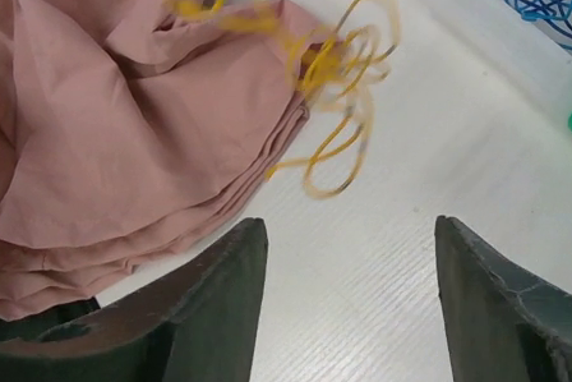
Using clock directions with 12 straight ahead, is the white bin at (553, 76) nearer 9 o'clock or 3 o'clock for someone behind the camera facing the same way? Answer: 3 o'clock
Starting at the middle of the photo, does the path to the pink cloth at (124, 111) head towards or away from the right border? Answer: away from
